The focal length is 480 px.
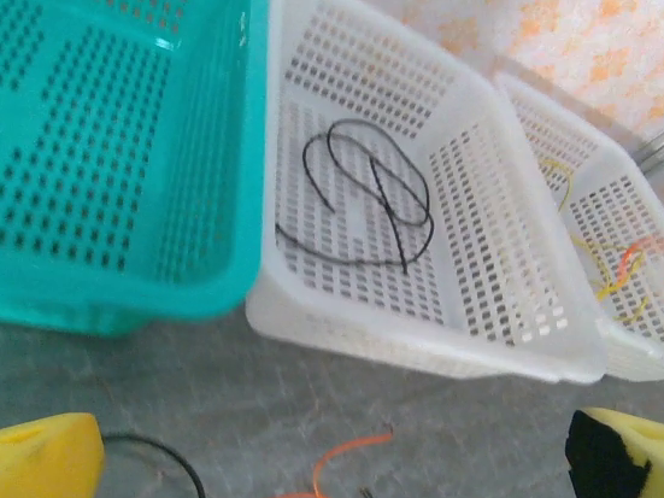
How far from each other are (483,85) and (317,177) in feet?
0.71

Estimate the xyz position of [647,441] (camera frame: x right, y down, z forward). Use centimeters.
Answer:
(5.0, 3.1, 7.4)

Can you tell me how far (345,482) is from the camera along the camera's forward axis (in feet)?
0.94

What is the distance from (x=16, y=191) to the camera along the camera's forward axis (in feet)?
0.90

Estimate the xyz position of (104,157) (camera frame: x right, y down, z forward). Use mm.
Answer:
(-154, -62, 319)

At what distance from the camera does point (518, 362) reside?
0.27 meters

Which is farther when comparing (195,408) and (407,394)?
(407,394)

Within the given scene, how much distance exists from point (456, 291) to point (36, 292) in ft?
1.14

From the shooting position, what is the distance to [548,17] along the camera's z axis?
1.863ft

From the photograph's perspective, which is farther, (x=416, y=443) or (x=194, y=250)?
(x=416, y=443)

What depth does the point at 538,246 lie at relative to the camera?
0.39 metres

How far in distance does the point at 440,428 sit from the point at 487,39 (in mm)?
465

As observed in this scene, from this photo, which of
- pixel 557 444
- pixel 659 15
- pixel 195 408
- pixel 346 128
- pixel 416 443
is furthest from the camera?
pixel 659 15

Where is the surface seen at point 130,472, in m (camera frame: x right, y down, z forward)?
(-0.101, 0.112, 0.232)

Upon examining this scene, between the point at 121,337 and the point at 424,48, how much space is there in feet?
1.28

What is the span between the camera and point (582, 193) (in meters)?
0.67

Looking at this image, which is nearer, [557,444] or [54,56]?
[54,56]

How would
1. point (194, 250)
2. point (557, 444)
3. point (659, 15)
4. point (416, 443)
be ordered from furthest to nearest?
point (659, 15), point (557, 444), point (416, 443), point (194, 250)

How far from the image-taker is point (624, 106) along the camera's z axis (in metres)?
0.69

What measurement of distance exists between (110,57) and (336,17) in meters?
0.20

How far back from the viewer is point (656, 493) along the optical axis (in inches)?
2.73

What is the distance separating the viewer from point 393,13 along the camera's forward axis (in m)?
0.54

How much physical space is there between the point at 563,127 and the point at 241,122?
50.2cm
